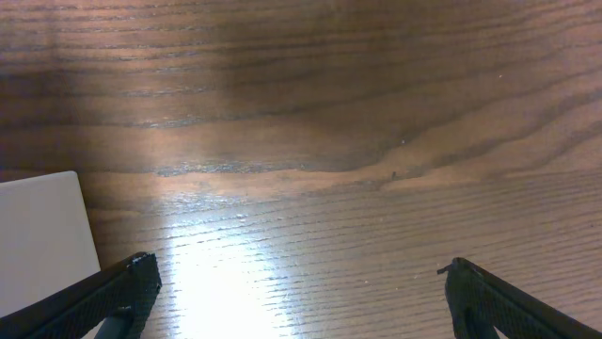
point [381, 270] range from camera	18.5 centimeters
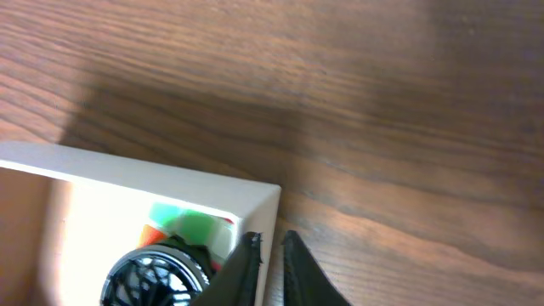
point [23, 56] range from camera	23.0 centimeters
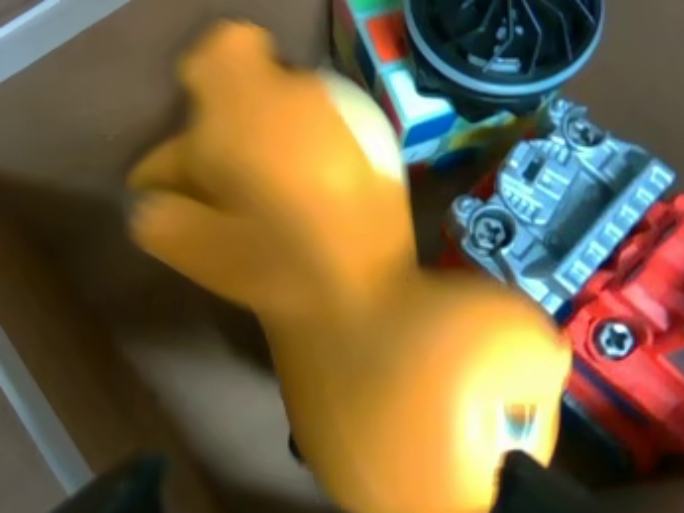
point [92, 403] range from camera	15.5 centimeters
